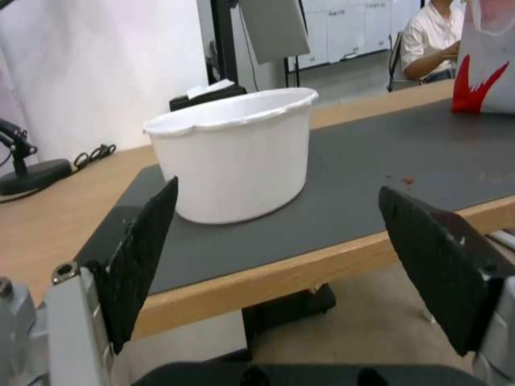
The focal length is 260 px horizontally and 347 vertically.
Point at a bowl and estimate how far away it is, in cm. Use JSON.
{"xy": [235, 155], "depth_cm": 27.2}
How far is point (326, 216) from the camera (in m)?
0.296
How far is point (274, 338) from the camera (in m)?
1.194
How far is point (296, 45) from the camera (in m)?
1.819
